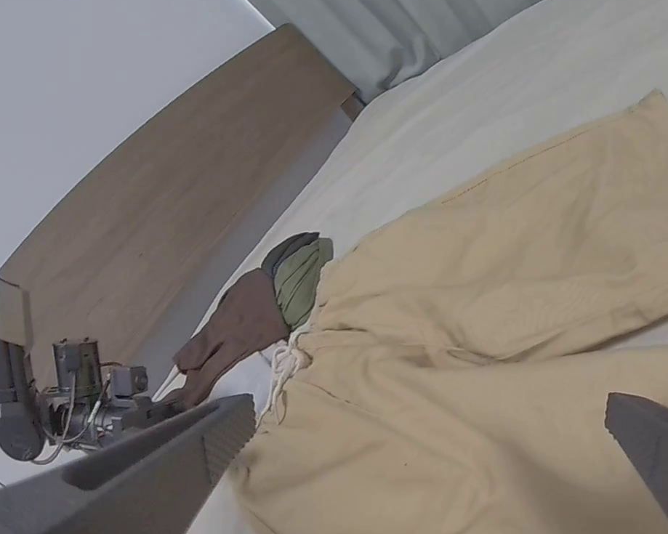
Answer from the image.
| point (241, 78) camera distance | 1206 millimetres |
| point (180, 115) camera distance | 1100 millimetres |
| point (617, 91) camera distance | 307 millimetres |
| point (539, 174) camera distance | 323 millimetres |
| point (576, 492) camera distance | 145 millimetres |
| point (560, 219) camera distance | 259 millimetres |
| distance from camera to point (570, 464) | 149 millimetres |
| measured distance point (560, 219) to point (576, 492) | 199 millimetres |
